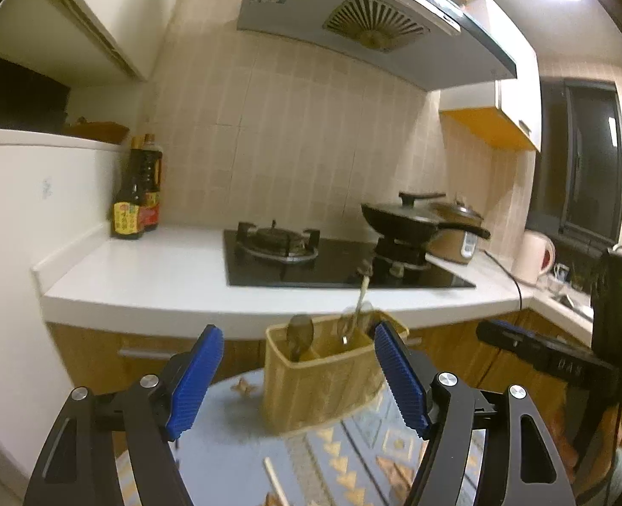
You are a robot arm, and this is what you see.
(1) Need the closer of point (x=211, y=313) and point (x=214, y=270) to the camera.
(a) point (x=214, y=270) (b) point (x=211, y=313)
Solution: b
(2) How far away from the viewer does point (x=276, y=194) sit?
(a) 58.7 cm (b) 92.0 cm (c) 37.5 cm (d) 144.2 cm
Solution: b
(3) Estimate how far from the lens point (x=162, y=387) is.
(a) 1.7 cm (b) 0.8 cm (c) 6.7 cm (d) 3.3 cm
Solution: c
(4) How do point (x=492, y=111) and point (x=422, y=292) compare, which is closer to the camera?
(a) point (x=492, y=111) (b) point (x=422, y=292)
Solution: b
